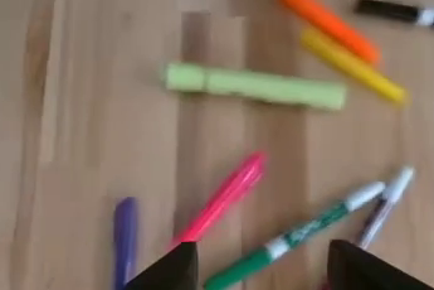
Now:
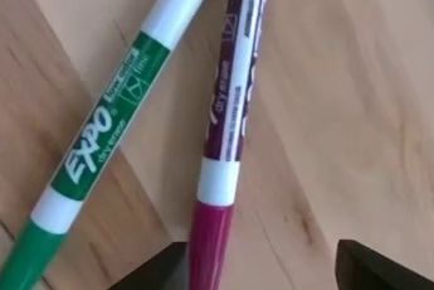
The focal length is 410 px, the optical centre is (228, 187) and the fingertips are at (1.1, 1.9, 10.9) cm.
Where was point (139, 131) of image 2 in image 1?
[327, 232]
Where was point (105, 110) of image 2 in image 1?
[316, 221]
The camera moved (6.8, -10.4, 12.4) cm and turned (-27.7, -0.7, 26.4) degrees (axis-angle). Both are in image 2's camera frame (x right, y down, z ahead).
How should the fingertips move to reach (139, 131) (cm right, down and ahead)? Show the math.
Match in image 1: (327, 232)
Lens distortion: small
Corrected for the turn = (327, 232) rotated by (27.7, 0.7, -26.4) degrees = (304, -24)
Disparity in x = 304 − 139 = 165 px
Pixels from centre = 304 − 228 = 76 px
Depth = (focal length × move right − pixels from centre × move ahead) ÷ disparity = (410 × 6.8 − 76 × 12.4) ÷ 165 = (2788 − 942.4) ÷ 165 = 1845.6 ÷ 165 = 11.2 cm
Right of the camera = (x − centre x) × depth ÷ focal length = (139 − 228) × 11.2 ÷ 410 = -2.4 cm
Down from the camera = (y − centre y) × depth ÷ focal length = (131 − 187) × 11.2 ÷ 410 = -1.5 cm
From the fingertips = (right, down, depth) − fingertips = (-2.4, -1.5, 11.2) − (1.1, 1.9, 10.9) = (-3.5, -3.4, 0.3) cm
Would closing now pinch that exact spot? no
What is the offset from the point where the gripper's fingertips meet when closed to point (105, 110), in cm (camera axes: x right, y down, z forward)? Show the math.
Match in image 1: (316, 221)
Lens distortion: small
Corrected for the turn = (316, 221) rotated by (27.7, 0.7, -26.4) degrees = (288, -31)
Disparity in x = 288 − 105 = 183 px
Pixels from centre = 288 − 228 = 60 px
Depth = (focal length × move right − pixels from centre × move ahead) ÷ disparity = (410 × 6.8 − 60 × 12.4) ÷ 183 = (2788 − 744) ÷ 183 = 2044 ÷ 183 = 11.2 cm
Right of the camera = (x − centre x) × depth ÷ focal length = (105 − 228) × 11.2 ÷ 410 = -3.4 cm
Down from the camera = (y − centre y) × depth ÷ focal length = (110 − 187) × 11.2 ÷ 410 = -2.1 cm
From the fingertips = (right, down, depth) − fingertips = (-3.4, -2.1, 11.2) − (1.1, 1.9, 10.9) = (-4.5, -4.0, 0.3) cm
Would closing now pinch that exact spot? no
